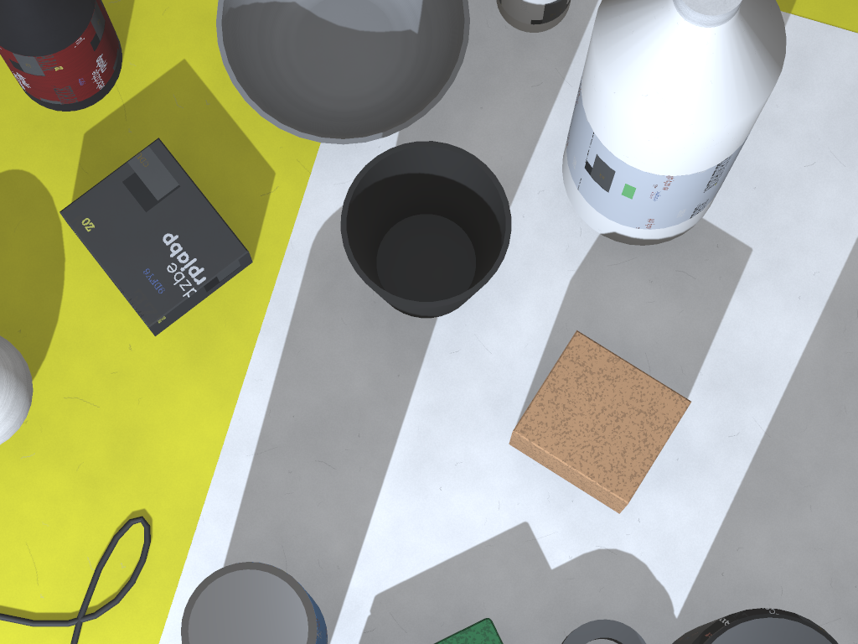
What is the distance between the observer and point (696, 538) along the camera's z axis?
1185 mm

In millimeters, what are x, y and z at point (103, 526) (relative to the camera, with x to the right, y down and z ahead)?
(-177, 111, 1186)

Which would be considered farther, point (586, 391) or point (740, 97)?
point (586, 391)

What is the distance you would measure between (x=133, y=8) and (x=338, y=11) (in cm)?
11.7

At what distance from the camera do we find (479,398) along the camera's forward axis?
119.9 cm

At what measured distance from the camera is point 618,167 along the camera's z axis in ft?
3.533

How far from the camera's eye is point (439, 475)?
1191mm

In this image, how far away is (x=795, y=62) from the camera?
4.049ft

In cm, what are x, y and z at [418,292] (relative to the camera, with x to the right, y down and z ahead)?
(-0.6, -1.6, 120.6)

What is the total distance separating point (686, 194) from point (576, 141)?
6.5 cm

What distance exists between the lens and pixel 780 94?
1231 mm

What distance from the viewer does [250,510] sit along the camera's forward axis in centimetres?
118.8

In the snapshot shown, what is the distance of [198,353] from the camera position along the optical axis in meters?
1.204

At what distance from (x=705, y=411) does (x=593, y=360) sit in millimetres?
86

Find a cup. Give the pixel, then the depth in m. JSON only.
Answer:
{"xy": [426, 226], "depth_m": 1.212}

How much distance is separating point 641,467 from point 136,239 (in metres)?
0.299

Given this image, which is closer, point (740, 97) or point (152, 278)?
point (740, 97)
